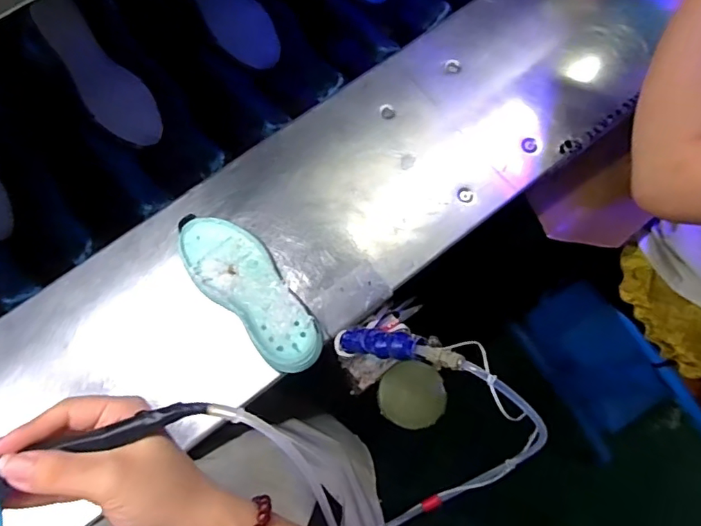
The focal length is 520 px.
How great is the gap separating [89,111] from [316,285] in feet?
1.13

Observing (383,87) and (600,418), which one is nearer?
(383,87)

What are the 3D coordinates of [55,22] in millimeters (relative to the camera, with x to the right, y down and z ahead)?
(-351, -285, 587)

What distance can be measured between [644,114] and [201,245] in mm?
443

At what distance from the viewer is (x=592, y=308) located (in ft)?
3.46

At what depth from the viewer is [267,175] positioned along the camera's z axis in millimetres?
596

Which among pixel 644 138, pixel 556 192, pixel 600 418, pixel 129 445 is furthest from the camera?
pixel 600 418

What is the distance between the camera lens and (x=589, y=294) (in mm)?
1051

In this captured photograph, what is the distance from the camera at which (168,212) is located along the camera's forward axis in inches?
22.30

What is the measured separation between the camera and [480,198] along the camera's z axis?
24.16 inches

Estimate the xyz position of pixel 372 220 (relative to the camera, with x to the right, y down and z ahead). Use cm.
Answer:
(2.3, -5.0, 59.8)

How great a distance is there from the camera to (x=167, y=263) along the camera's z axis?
556 millimetres

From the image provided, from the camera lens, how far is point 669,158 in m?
0.45

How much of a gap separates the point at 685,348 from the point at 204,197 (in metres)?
0.63

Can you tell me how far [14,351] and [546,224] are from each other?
2.235 feet

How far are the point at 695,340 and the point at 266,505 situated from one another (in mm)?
613

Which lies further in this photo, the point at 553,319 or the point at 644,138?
the point at 553,319

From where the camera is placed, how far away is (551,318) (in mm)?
1078

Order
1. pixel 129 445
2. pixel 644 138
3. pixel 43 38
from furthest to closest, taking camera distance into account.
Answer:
1. pixel 43 38
2. pixel 644 138
3. pixel 129 445

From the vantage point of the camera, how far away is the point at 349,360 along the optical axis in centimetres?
60.7

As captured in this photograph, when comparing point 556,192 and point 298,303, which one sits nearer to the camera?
point 298,303

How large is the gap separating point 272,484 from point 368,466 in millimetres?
160

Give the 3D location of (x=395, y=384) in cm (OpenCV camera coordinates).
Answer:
(4.8, 13.5, 57.9)
